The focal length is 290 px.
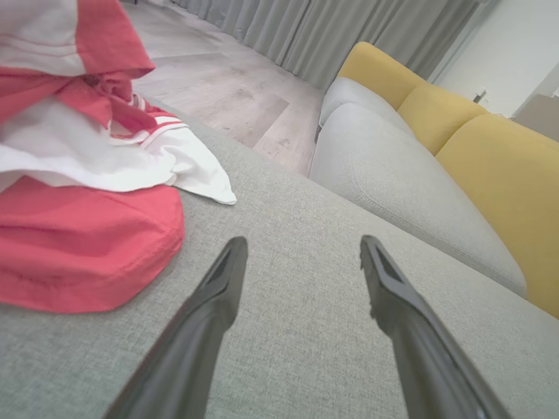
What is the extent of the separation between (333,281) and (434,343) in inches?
7.41

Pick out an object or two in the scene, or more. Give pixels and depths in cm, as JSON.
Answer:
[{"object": "garment", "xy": [35, 174], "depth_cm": 15.9}]

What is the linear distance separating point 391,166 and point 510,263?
1.277 feet

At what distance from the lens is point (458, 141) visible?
1.394m

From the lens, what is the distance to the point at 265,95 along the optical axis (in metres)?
2.111

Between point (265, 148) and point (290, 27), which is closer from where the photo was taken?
point (265, 148)

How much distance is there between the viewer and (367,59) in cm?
248.7

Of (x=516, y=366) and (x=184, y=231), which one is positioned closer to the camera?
(x=184, y=231)

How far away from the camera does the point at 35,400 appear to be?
0.392ft

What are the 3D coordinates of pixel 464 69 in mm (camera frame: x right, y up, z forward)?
(1647, 1251, 2418)

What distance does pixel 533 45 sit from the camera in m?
1.666

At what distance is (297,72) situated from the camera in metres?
3.431

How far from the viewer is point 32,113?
0.175 m

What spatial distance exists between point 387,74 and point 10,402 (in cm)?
288.4

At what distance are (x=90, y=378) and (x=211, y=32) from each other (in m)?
3.465

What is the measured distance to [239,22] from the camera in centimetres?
328.8

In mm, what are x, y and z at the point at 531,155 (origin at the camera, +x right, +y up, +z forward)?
(882, 194, 917)
